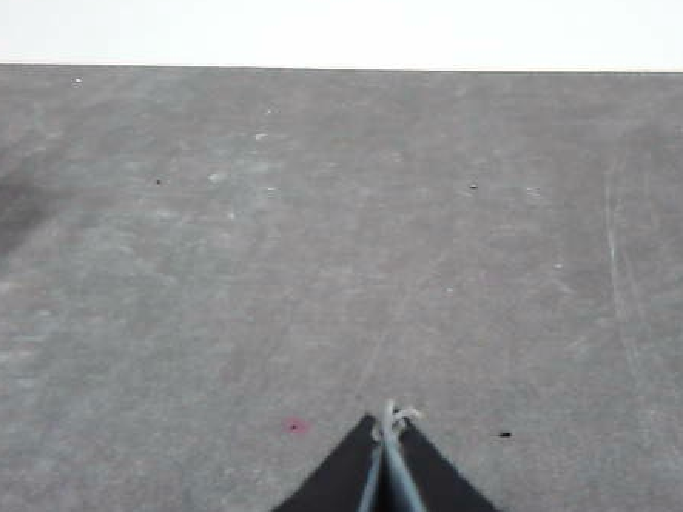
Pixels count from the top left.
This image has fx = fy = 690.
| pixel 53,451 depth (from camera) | 28.7 cm. |
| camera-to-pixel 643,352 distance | 32.8 cm. |
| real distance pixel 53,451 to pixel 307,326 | 12.7 cm. |
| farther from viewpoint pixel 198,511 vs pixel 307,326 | Pixel 307,326. |
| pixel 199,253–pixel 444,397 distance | 18.5 cm. |
